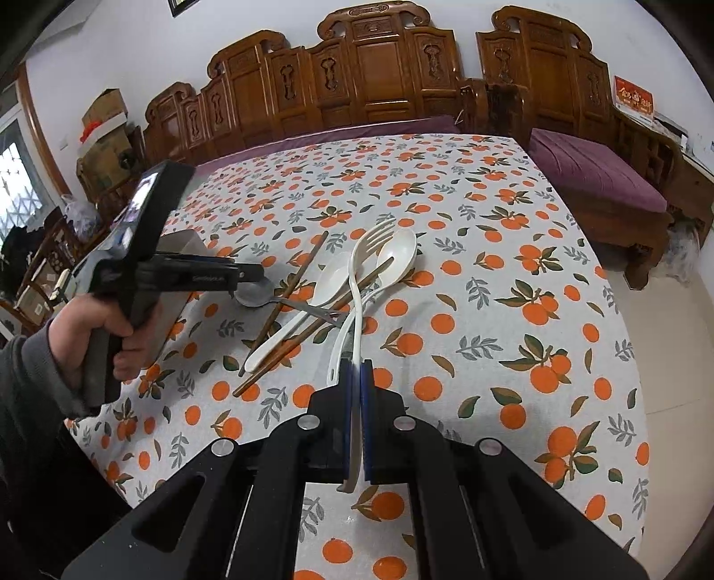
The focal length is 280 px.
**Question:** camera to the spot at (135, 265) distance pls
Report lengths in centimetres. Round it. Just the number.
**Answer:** 15

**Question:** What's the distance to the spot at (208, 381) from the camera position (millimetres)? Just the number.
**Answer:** 238

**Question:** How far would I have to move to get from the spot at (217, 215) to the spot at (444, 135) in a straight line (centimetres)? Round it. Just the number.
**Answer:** 54

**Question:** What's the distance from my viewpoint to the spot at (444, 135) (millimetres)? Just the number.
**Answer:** 539

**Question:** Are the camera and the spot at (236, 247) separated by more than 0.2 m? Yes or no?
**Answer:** yes

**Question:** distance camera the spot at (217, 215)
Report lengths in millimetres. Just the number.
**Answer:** 479

